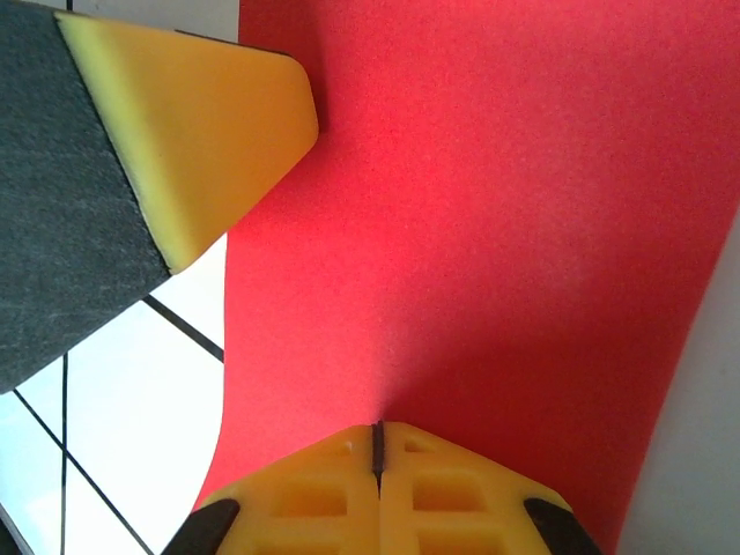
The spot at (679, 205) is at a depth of 2.4 inches.
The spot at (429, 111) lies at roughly 3.0 inches from the camera.
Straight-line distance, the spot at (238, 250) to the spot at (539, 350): 2.8 inches.
